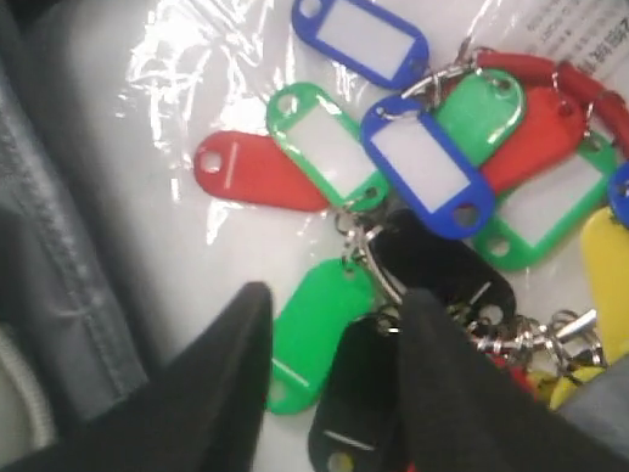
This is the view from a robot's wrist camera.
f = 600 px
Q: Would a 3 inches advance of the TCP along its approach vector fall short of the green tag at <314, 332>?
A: nope
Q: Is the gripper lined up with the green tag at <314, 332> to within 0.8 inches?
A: nope
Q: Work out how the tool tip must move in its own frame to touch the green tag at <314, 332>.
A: left: 0.2 inches; down: 1.2 inches; forward: 1.6 inches
